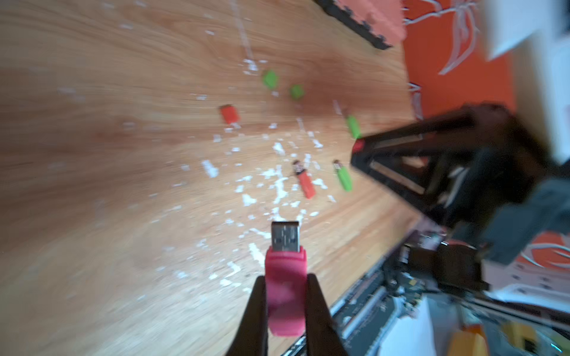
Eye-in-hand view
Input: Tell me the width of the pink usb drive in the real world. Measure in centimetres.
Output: 1.7 centimetres.
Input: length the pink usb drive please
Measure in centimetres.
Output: 5.0 centimetres.
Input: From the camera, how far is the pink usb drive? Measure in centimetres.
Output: 8.3 centimetres.
